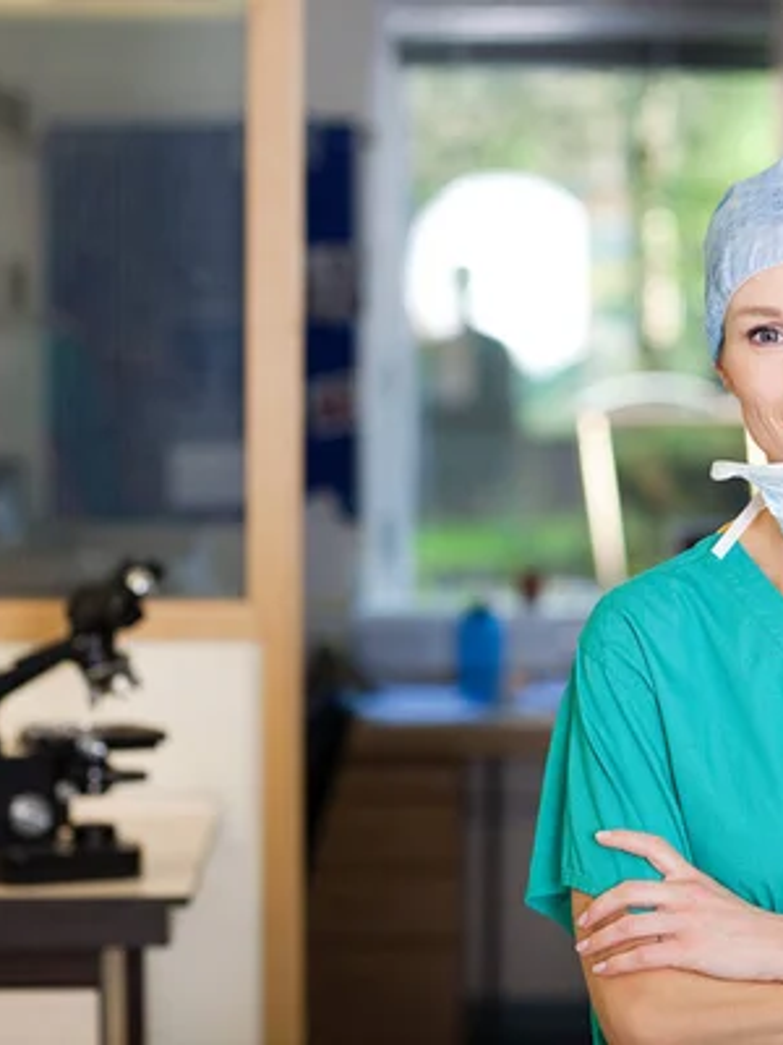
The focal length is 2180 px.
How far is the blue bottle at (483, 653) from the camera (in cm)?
464.8
